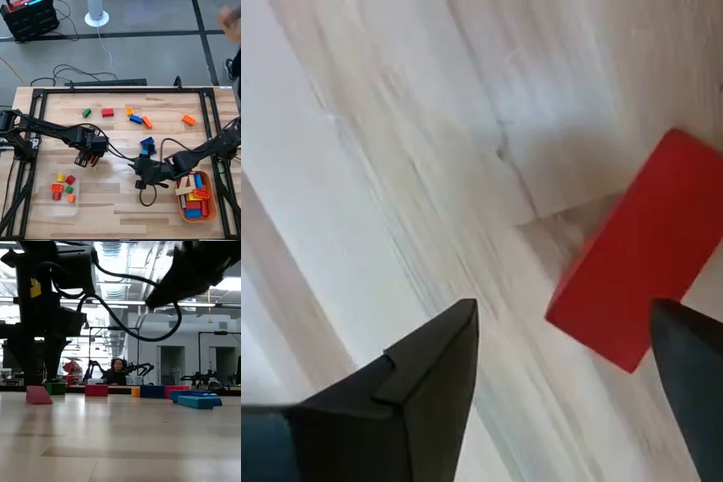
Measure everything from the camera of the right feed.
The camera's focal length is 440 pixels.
Input: Which side of the fingers is the red block located at (651, 248) on, and how far over, in cm?
Output: 2.5 cm right
Input: How much approach distance remains between the fingertips and the red block located at (651, 248), in cm?
Output: roughly 1.4 cm
Input: Report the red block located at (651, 248)'s offset above or below the gripper's aim line in the gripper's own frame. Use cm.
Output: 1.4 cm up
